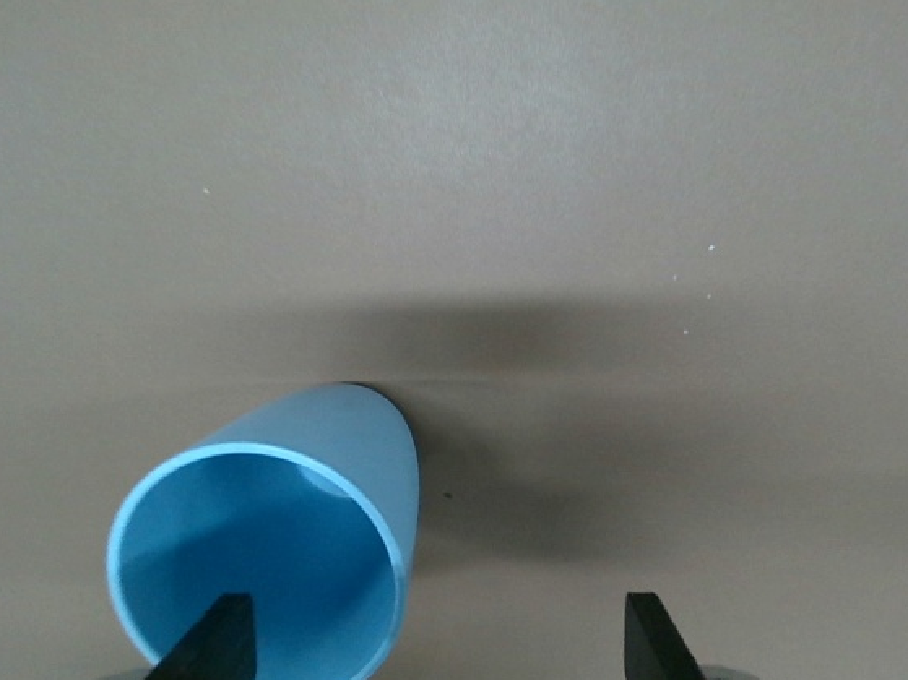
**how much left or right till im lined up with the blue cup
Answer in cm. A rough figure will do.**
left by 7

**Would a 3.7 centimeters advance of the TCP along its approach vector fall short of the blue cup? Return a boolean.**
true

